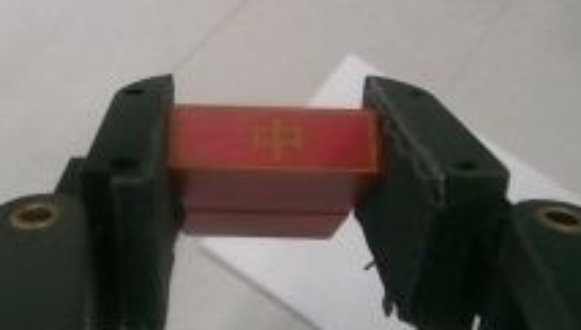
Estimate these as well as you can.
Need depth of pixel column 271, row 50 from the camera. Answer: 0.247 metres from the camera.
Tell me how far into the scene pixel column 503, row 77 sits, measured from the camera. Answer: About 0.268 metres from the camera.
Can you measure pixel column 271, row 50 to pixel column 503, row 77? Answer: The distance is about 0.102 metres.
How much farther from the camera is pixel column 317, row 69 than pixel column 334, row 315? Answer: Around 0.049 metres deeper.
